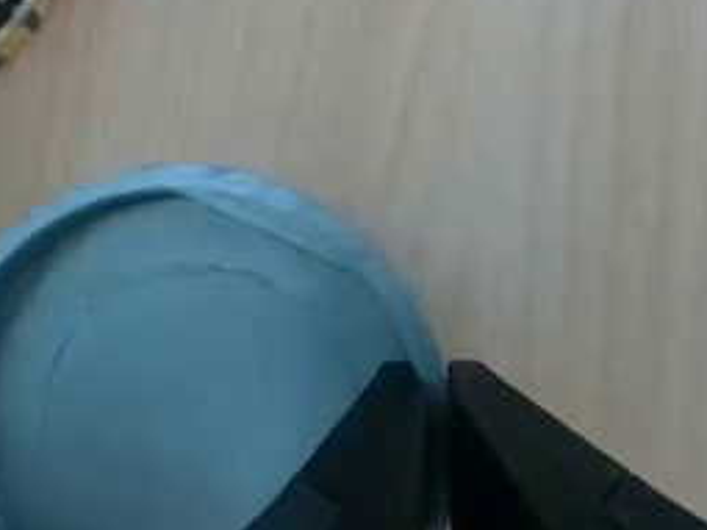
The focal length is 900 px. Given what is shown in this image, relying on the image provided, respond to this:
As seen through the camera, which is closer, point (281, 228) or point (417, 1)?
point (281, 228)

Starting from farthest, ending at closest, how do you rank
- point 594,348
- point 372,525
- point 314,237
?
point 594,348, point 314,237, point 372,525

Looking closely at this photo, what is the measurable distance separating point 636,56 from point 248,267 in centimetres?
7.2

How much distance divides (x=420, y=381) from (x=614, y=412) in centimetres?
4.7

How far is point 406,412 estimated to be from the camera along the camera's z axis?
0.09 metres

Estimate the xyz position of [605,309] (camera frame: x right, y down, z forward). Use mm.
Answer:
(38, 7, 137)

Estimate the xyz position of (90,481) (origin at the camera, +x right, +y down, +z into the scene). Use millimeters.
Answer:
(-34, 28, 116)

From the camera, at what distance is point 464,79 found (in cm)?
14.4

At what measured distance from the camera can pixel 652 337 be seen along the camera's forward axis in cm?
13.6

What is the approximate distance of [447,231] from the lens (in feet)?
0.46

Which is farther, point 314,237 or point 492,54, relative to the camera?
point 492,54

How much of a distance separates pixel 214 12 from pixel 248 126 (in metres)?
0.02

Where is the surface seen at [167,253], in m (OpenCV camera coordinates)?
(-0.024, -0.001, 0.115)

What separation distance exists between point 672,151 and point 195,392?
81mm

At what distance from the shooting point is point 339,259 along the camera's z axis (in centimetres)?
11.0

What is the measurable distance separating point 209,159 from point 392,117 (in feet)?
0.10

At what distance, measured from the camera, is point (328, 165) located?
0.14 m

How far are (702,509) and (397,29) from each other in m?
0.09

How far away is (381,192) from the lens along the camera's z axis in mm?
144

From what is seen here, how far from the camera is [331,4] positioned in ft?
0.49

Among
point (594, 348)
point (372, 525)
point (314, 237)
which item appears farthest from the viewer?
point (594, 348)

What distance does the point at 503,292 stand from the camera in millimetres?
139
